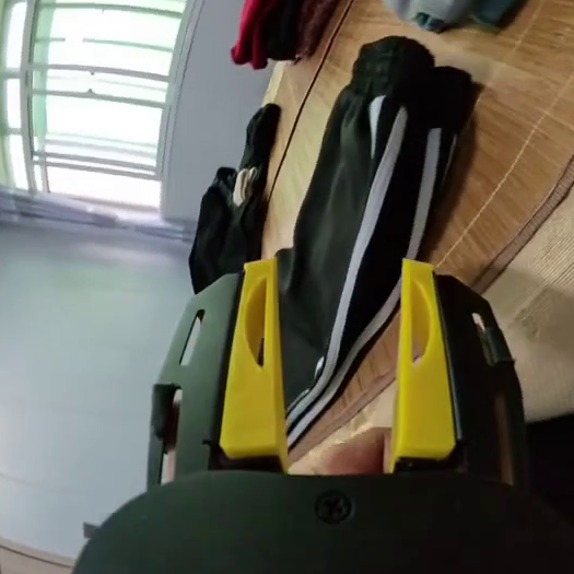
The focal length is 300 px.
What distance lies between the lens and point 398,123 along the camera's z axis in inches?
7.42

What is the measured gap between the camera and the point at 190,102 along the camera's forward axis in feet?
7.001

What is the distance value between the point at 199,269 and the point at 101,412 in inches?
61.65

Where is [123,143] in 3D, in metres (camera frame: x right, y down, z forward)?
(-1.597, -1.306, 2.517)

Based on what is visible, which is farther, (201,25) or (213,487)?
(201,25)

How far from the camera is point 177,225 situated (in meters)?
3.063

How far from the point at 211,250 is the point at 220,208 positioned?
0.588ft

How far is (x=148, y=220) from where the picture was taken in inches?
118.57

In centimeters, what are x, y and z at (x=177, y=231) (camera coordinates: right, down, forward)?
(-114.5, -56.3, 306.4)

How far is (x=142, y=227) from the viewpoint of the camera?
3.012 m

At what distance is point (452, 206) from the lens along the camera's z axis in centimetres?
21.7

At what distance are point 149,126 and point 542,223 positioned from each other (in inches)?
118.69

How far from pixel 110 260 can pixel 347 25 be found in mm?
3006

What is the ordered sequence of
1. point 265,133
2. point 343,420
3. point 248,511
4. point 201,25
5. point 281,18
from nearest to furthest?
point 248,511 → point 343,420 → point 281,18 → point 265,133 → point 201,25

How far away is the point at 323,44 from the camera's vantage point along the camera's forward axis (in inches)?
26.76

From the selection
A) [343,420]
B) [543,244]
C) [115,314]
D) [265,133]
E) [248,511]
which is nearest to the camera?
[248,511]

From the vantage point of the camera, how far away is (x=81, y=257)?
2.739 meters

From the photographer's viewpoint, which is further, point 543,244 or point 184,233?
point 184,233

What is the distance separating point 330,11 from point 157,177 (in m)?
2.472

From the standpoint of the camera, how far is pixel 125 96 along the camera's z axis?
2163 millimetres

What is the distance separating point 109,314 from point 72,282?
1.739 feet

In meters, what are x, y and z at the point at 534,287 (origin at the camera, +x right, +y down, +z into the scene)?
(0.148, 0.001, 0.144)

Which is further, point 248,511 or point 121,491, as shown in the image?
point 121,491
